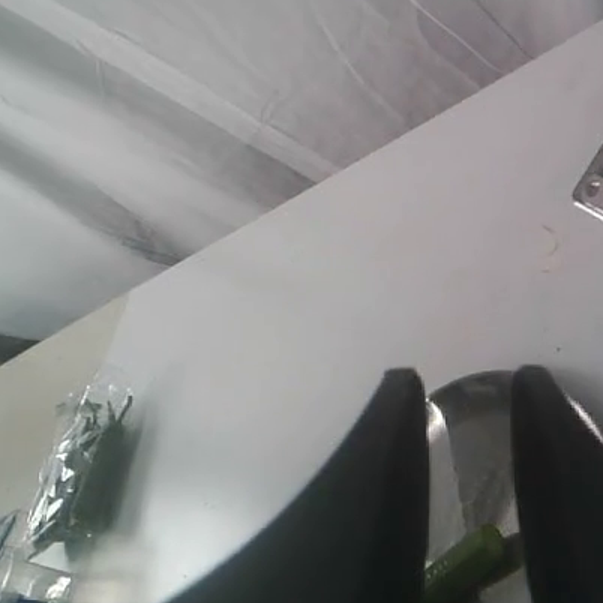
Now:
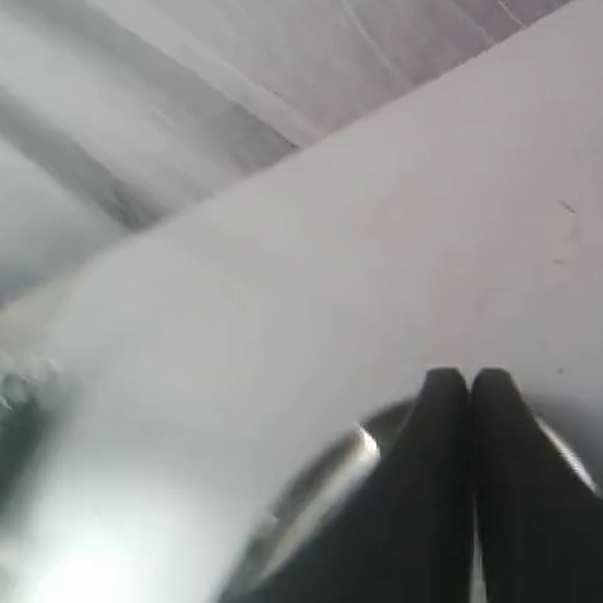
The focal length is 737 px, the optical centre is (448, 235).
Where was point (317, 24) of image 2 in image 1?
[319, 78]
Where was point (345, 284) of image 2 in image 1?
[378, 298]
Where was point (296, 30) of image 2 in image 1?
[301, 84]
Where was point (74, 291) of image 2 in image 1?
[108, 322]
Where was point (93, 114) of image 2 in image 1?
[121, 167]
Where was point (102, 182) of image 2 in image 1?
[128, 223]
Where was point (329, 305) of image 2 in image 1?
[367, 317]
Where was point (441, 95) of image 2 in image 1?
[434, 134]
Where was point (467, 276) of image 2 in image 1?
[480, 286]
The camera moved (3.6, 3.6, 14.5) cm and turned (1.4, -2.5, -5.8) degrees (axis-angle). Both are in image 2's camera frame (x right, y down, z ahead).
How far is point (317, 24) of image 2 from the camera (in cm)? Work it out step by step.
Same point in image 1: (319, 78)
Lens distortion: small
Corrected for the turn = (319, 78) rotated by (-1.4, 2.5, 5.8) degrees = (368, 87)
Disparity in y = 87 - 24 = 63 px
Pixels from centre = 87 - 235 = -148 px
Depth = (focal length * move down - pixels from centre * move ahead) / disparity = (737 * 3.6 - (-148) * 14.5) / 63 = (2653.2 - (-2146)) / 63 = 4799.2 / 63 = 76.2 cm
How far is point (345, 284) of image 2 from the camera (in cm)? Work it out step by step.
Same point in image 1: (378, 298)
Lens distortion: small
Corrected for the turn = (378, 298) rotated by (-1.4, 2.5, 5.8) degrees = (403, 310)
Disparity in x = 403 - 345 = 58 px
Pixels from centre = 403 - 448 = -45 px
Depth = (focal length * move right - pixels from centre * move ahead) / disparity = (737 * 3.6 - (-45) * 14.5) / 58 = (2653.2 - (-652.5)) / 58 = 3305.7 / 58 = 57.0 cm
